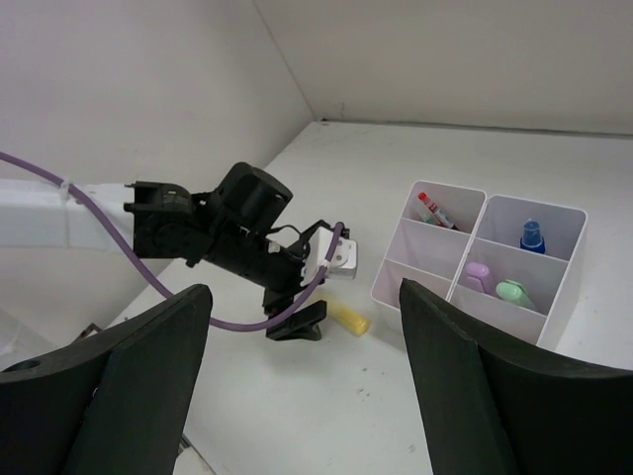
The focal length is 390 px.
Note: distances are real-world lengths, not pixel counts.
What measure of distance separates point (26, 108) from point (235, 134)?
408mm

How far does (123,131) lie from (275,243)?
0.496 meters

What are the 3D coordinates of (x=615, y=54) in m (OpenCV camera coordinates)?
(0.404, -0.252, 0.525)

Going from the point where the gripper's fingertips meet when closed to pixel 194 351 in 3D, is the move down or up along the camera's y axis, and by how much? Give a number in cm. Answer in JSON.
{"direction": "down", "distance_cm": 1.8}

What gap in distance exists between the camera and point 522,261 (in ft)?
1.293

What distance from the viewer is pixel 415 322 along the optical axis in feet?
0.412

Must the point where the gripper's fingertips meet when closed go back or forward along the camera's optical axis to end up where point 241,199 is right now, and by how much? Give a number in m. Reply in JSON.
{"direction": "forward", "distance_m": 0.262}

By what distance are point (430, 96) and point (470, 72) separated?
0.103m

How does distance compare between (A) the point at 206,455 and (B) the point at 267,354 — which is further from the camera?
(B) the point at 267,354

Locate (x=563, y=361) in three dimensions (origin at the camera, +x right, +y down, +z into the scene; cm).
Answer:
(4.7, 2.3, 7.3)

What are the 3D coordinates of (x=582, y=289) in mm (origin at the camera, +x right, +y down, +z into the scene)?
(306, 57, 449)

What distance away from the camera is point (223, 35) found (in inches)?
33.62

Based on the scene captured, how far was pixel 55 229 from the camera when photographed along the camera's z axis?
0.350m

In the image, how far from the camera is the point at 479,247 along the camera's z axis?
422 millimetres

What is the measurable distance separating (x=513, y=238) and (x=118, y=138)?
28.32 inches

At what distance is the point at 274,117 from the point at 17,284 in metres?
0.654

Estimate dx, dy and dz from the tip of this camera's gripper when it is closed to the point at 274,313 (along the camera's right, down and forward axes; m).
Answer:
(-0.050, 0.073, 0.346)

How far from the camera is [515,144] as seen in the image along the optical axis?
2.149ft

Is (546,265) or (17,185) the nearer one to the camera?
(17,185)

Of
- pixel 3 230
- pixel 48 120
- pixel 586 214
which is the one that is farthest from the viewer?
pixel 48 120

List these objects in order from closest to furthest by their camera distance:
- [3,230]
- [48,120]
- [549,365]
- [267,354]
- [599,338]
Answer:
[549,365], [3,230], [599,338], [267,354], [48,120]

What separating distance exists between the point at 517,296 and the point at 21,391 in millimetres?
381

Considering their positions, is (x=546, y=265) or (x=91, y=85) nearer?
(x=546, y=265)

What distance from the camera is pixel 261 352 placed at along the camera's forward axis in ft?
1.898

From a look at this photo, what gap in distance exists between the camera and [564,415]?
51mm

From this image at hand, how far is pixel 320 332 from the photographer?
56.0cm

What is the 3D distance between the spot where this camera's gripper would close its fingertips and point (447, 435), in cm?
7.1
